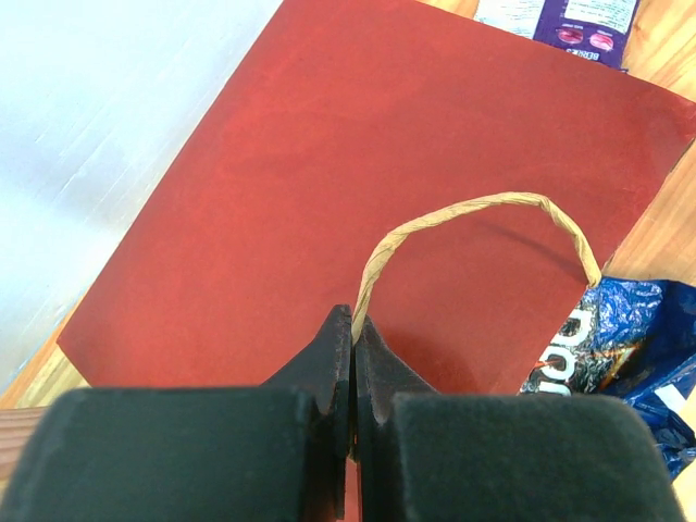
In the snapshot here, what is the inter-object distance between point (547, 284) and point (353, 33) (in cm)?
19.6

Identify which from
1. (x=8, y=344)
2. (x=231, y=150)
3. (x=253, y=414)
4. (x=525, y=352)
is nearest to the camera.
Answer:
(x=253, y=414)

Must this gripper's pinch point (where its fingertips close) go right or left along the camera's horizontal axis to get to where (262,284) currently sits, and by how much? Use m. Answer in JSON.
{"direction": "left", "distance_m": 0.050}

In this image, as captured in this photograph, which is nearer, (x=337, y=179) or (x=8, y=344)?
(x=337, y=179)

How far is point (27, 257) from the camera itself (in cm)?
36.2

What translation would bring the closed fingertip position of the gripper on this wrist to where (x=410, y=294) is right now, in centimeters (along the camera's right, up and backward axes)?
(2.5, 0.6, -3.9)

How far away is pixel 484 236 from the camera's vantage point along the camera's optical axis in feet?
0.612

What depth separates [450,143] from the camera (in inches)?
8.85

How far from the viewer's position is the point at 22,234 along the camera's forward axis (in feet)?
1.138

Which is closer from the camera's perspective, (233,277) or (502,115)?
(502,115)

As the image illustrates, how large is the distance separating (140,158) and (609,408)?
0.431 metres

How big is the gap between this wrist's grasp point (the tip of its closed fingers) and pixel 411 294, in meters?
0.047

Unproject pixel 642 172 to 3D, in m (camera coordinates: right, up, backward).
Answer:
(0.128, 0.041, -0.187)

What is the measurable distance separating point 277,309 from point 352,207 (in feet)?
0.225

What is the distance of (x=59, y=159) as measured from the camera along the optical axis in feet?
1.096

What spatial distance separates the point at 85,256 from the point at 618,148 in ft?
1.441

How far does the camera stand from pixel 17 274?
1.195 feet

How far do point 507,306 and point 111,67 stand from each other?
33.6cm

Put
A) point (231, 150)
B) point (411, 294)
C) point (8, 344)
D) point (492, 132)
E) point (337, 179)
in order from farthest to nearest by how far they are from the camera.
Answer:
point (8, 344) → point (231, 150) → point (337, 179) → point (492, 132) → point (411, 294)

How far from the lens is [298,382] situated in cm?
8.3

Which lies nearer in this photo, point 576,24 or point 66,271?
point 576,24

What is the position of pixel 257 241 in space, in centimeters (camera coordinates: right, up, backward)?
(-5.6, 1.3, -24.6)

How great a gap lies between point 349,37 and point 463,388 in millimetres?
219

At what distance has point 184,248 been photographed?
262 mm

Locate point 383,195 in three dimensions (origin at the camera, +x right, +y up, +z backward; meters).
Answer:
(0.015, 0.037, -0.229)

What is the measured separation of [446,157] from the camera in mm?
223

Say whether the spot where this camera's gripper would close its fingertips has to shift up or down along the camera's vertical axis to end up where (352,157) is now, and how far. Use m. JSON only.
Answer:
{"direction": "up", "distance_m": 0.080}
